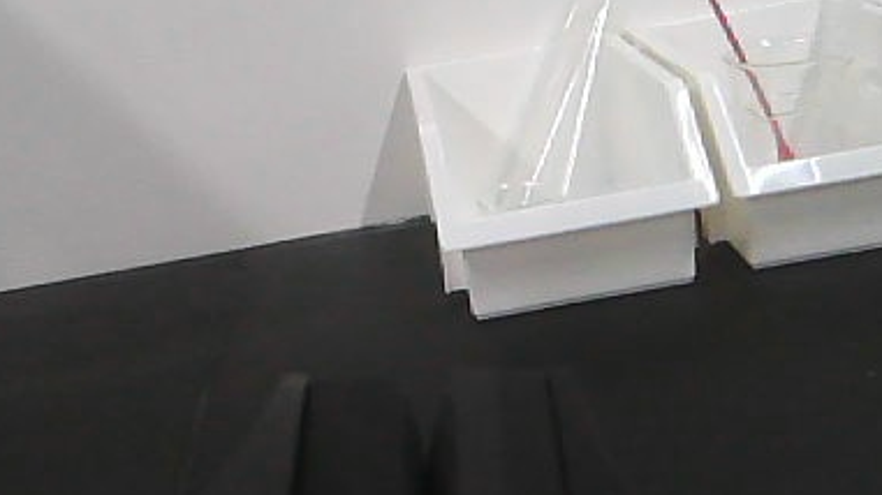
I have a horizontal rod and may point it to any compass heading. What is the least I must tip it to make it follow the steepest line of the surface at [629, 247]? 76 degrees
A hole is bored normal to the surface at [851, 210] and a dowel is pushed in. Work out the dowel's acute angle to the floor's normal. 79 degrees
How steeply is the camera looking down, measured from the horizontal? 20 degrees
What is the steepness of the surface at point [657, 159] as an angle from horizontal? 77 degrees
